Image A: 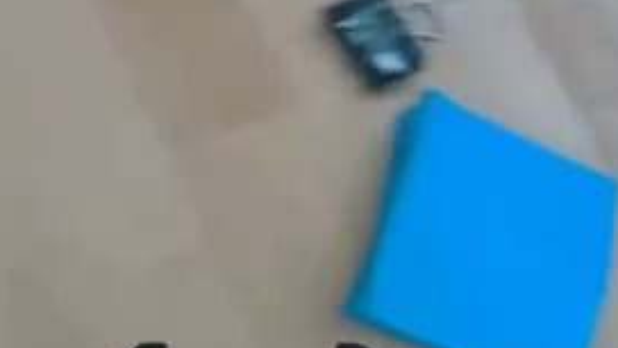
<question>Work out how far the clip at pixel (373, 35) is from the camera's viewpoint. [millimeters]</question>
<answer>around 258 millimeters</answer>
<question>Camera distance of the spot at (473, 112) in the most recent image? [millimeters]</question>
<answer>around 266 millimeters</answer>
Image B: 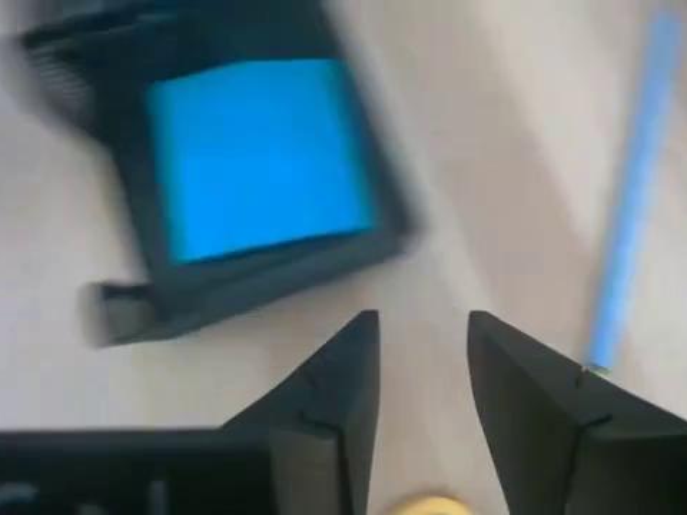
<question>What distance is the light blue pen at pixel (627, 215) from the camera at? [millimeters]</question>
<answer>around 185 millimeters</answer>
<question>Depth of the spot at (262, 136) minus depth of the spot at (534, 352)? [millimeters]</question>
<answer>around 114 millimeters</answer>
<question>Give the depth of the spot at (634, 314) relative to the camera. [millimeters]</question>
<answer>around 182 millimeters</answer>
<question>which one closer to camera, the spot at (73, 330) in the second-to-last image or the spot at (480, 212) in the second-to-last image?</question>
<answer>the spot at (73, 330) in the second-to-last image</answer>
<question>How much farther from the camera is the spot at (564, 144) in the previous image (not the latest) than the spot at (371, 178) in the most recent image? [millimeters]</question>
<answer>83 millimeters</answer>
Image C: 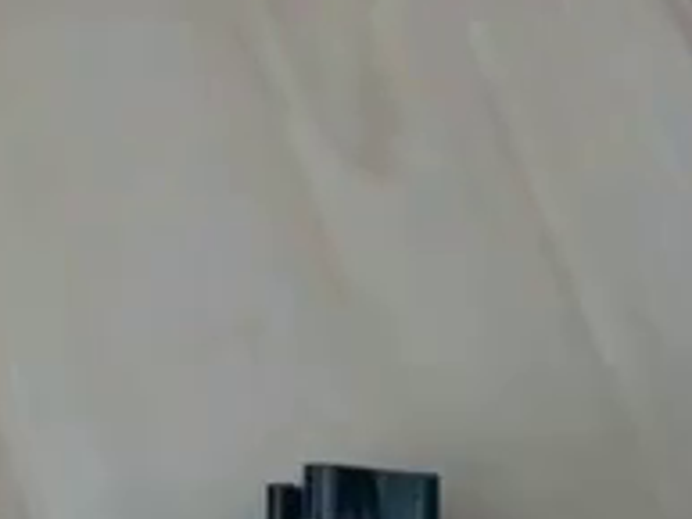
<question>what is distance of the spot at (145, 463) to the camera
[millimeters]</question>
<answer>around 136 millimeters</answer>
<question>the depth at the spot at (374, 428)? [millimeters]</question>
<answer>around 134 millimeters</answer>
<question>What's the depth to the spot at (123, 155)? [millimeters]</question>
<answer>around 147 millimeters</answer>
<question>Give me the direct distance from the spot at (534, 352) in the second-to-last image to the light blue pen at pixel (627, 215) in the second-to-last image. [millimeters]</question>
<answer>around 142 millimeters</answer>
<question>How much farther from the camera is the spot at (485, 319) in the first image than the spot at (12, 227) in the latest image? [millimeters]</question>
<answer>82 millimeters</answer>
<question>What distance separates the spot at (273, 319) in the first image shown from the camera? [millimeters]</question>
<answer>around 218 millimeters</answer>
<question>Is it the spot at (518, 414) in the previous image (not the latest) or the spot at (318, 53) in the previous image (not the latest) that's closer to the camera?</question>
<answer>the spot at (518, 414) in the previous image (not the latest)</answer>
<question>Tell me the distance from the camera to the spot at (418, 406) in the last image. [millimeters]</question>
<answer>around 134 millimeters</answer>
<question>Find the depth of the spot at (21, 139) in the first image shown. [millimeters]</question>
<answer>around 213 millimeters</answer>
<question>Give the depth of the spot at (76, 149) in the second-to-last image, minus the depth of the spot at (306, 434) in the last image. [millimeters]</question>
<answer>69 millimeters</answer>
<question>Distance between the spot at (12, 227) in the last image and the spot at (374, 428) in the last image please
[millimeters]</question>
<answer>around 53 millimeters</answer>
